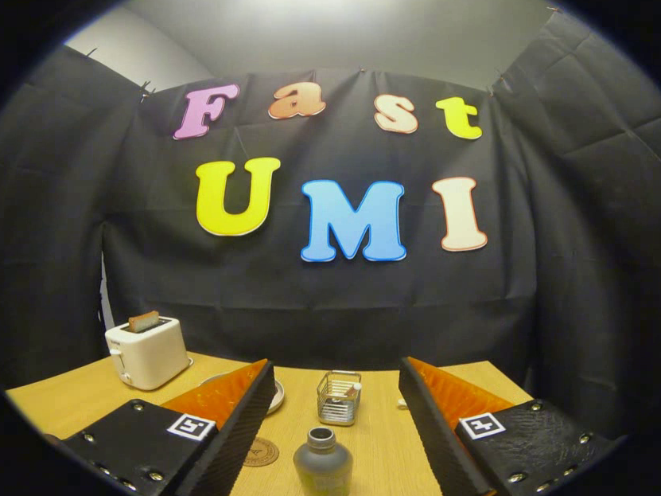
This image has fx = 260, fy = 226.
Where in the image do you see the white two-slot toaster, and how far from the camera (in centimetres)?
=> (x=148, y=351), 45.7 centimeters
